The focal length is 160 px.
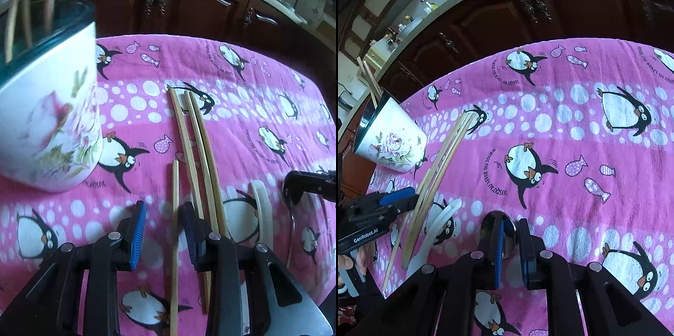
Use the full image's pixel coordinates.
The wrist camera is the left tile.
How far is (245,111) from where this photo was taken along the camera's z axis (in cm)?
18.4

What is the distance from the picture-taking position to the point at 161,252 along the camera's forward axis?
10.7 cm

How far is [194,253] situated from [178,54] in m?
0.21

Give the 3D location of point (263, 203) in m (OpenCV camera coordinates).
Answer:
(0.094, 0.035, 0.134)

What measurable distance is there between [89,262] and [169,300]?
74 millimetres

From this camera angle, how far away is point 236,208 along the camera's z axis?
0.422 feet

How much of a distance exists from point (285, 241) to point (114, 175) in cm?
18.2

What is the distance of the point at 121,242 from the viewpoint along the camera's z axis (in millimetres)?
73

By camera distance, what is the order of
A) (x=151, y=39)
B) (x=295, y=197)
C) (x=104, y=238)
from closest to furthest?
(x=104, y=238) → (x=295, y=197) → (x=151, y=39)

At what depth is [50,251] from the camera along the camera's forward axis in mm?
90

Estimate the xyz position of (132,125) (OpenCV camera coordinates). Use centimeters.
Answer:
(-3.4, -4.1, 15.0)

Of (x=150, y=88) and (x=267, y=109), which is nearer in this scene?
(x=150, y=88)

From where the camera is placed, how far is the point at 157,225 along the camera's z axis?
11.5 cm

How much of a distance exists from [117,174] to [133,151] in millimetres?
25

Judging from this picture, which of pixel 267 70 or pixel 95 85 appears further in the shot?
pixel 267 70

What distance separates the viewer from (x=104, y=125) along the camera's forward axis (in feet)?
0.48

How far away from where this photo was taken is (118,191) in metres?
0.12
